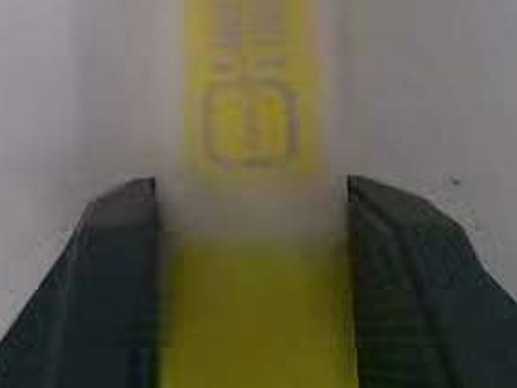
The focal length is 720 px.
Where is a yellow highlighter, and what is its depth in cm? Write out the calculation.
Location: (253, 142)
Edge pixels: (165, 136), (334, 135)
Size in pixels = √((334 − 165)² + (136 − 135)²) = 169 px
True size ≈ 2.2 cm
Depth = focal length × true size / size in pixels = 720 × 2.2 / 169 = 9.4 cm
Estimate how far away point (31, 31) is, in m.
0.112
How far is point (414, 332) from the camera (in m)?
0.066
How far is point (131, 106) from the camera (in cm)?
11.0
